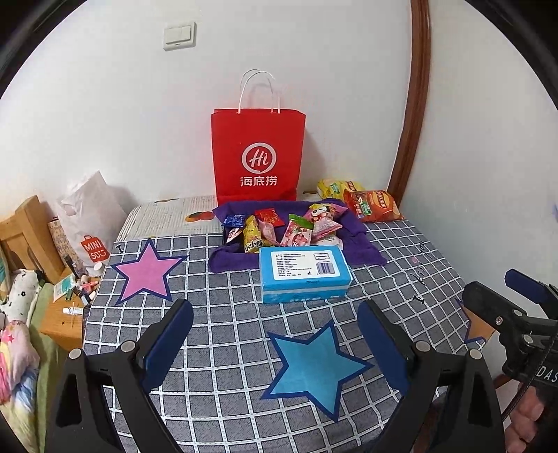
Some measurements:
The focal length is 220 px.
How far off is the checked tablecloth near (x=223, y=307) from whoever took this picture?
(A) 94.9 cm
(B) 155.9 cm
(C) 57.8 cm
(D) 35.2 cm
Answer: (D) 35.2 cm
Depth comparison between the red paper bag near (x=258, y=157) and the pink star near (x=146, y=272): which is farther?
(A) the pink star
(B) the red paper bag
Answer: (B) the red paper bag
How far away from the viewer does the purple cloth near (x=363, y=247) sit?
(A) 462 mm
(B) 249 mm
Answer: (A) 462 mm
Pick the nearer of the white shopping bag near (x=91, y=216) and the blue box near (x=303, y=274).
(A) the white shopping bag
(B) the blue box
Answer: (B) the blue box
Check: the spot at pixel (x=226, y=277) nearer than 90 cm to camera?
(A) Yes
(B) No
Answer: (A) Yes
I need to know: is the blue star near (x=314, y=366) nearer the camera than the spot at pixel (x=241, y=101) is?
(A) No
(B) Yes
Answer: (B) Yes
